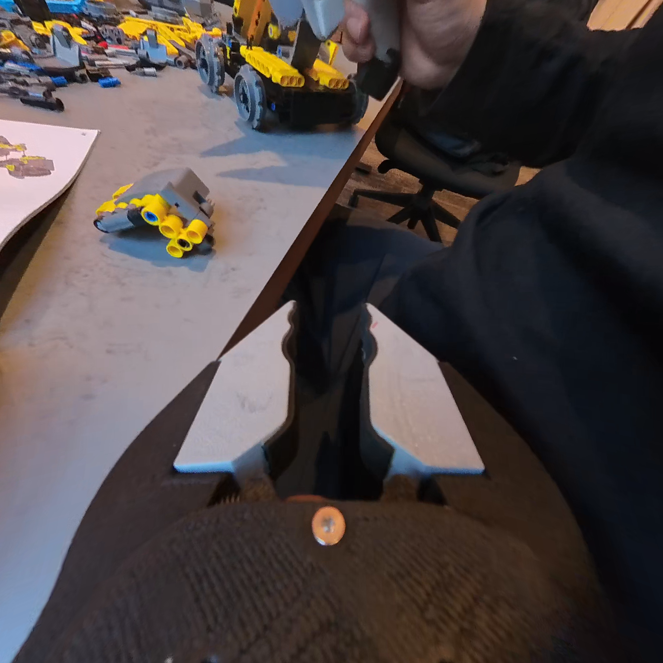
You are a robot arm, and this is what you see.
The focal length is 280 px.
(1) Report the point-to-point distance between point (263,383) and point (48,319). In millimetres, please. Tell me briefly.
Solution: About 96 mm apart.
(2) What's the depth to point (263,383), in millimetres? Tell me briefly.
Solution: Roughly 85 mm from the viewpoint.
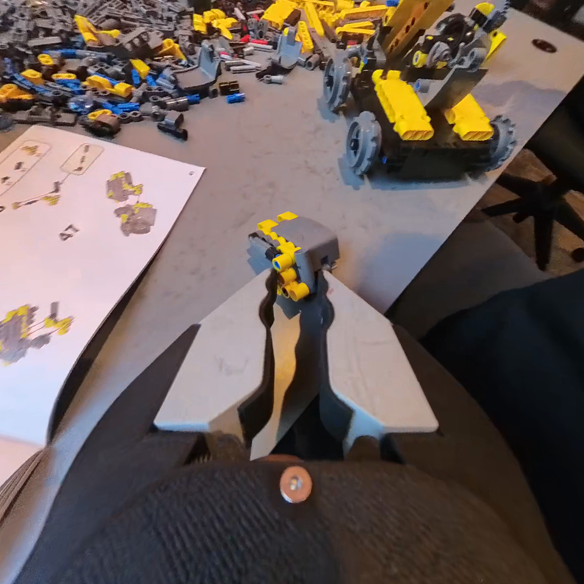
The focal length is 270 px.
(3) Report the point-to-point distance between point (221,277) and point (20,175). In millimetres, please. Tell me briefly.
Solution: About 149 mm apart.
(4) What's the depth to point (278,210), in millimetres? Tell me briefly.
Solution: Roughly 190 mm from the viewpoint.
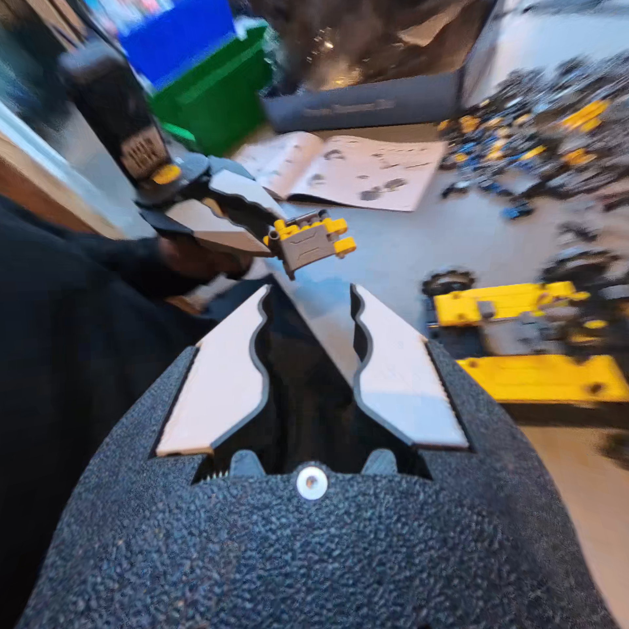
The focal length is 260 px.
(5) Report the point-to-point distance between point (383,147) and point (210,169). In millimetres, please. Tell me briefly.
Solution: About 244 mm apart.
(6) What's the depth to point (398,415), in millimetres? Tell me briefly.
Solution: Roughly 69 mm from the viewpoint.
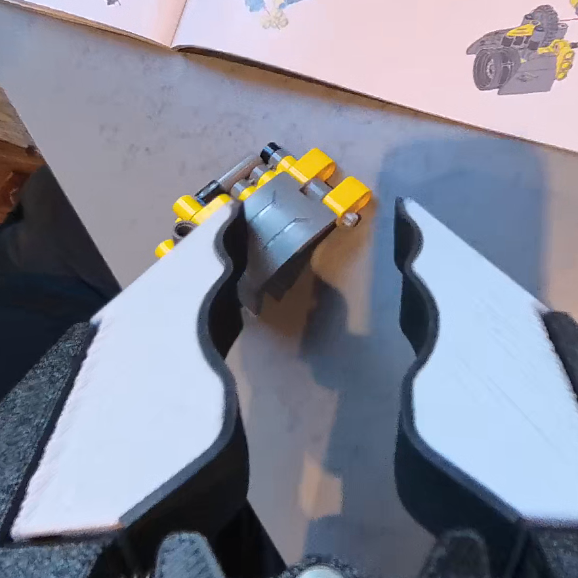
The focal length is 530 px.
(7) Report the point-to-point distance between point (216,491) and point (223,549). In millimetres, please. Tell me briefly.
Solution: About 134 mm apart.
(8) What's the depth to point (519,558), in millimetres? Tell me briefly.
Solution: Roughly 64 mm from the viewpoint.
